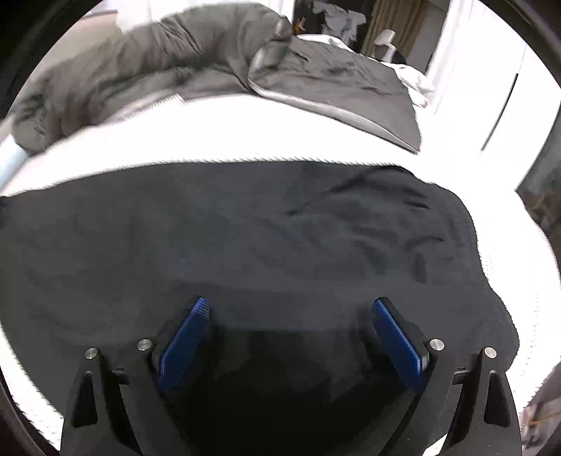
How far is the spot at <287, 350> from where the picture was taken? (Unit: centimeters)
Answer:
11.2 cm
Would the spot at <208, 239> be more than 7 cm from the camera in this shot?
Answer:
Yes
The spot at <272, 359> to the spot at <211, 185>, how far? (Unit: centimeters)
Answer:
14.5 cm
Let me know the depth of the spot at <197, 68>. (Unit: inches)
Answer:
16.8 in
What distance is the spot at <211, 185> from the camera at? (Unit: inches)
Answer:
6.9 in
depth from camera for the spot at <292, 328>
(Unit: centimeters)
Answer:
12.0 cm
